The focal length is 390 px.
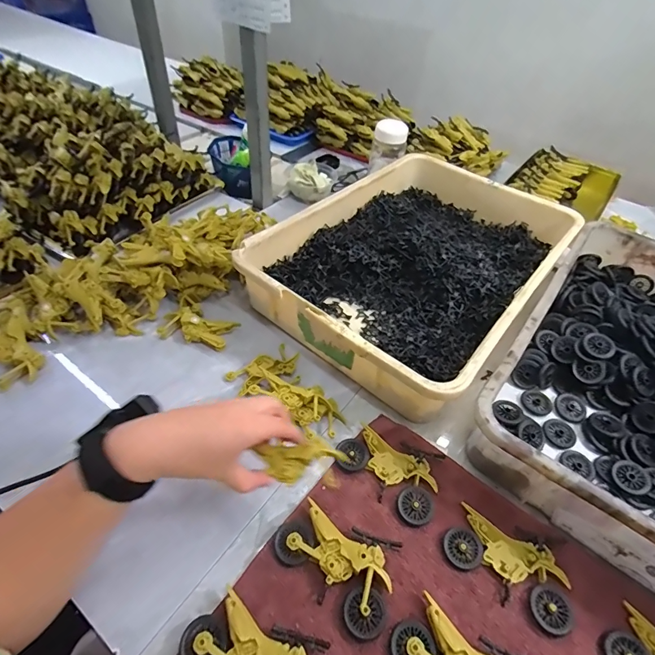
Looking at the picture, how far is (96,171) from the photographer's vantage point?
651 mm

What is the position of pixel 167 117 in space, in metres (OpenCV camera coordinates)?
(-0.342, -0.450, 0.832)

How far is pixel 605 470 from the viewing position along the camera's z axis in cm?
45.0

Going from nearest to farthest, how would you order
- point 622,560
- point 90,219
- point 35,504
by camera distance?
point 35,504
point 622,560
point 90,219

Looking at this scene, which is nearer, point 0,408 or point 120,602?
point 120,602

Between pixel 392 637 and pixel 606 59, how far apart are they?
222.3 cm

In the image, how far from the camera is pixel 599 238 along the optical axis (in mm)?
662

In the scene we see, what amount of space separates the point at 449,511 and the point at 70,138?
0.838 metres

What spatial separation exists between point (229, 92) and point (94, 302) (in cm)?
81.5

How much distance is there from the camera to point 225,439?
0.310 m

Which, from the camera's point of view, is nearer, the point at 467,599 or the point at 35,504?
the point at 35,504

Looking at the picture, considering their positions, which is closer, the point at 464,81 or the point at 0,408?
the point at 0,408

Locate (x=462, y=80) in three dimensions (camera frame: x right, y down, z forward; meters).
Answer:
(0.734, -1.347, 2.113)

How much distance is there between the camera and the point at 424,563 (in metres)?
0.377

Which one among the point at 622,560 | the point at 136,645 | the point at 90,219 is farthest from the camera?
the point at 90,219

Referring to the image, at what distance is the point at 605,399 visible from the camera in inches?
19.96

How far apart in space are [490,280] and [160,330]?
0.494m

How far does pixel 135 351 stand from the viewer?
1.758 feet

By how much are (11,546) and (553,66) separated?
7.881 ft

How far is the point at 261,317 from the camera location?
587mm

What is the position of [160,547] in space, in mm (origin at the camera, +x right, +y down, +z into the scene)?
(-162, 213, 375)

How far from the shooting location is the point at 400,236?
2.093 feet

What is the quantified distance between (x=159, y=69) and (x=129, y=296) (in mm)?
503
